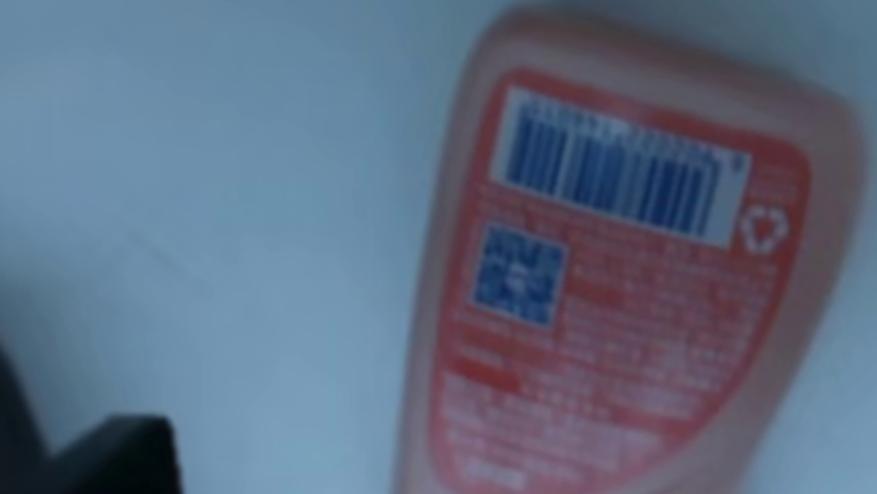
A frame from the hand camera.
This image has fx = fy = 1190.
The gap between the jaw tips and the tube located at (625, 311) is about 38 mm.
